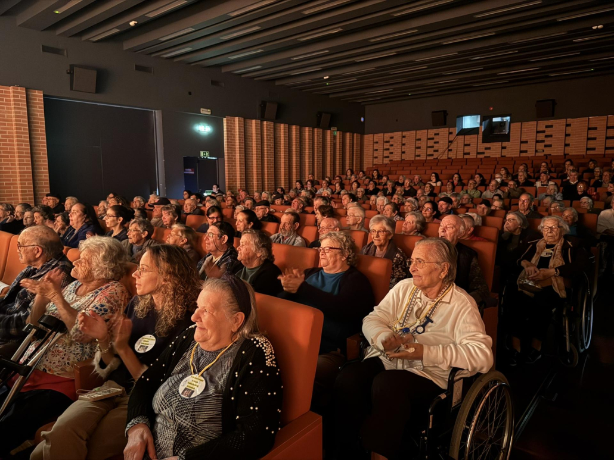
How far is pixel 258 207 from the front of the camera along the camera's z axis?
5527 mm

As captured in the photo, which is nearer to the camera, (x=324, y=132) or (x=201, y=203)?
(x=201, y=203)

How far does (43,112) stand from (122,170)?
7.08 ft

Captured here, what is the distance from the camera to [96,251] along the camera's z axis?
2359 mm

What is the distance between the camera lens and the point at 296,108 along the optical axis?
14.2 m

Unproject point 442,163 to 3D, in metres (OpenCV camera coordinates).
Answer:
(4.62, -2.25, 14.31)

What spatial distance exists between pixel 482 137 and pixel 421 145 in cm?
222

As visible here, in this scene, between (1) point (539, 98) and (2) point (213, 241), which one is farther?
(1) point (539, 98)

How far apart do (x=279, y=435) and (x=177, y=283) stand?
902 millimetres

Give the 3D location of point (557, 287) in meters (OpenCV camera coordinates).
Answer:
(1.93, 0.45, 3.24)

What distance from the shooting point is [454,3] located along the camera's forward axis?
7230mm

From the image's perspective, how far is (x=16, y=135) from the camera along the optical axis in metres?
8.02

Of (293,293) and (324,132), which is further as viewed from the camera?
(324,132)

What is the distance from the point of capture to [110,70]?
9453mm

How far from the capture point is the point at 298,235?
4340mm

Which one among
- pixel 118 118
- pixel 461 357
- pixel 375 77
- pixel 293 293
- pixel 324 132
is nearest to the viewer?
pixel 461 357

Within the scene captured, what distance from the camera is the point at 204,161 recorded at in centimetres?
1214

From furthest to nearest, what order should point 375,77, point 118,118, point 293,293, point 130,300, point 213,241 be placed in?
point 375,77 > point 118,118 > point 213,241 > point 293,293 > point 130,300

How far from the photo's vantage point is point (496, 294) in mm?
2939

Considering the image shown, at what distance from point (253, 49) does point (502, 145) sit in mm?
9853

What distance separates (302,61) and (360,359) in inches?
392

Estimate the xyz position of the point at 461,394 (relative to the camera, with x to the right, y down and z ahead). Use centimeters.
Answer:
(75, 80, 205)

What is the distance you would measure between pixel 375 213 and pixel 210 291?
4.53 metres
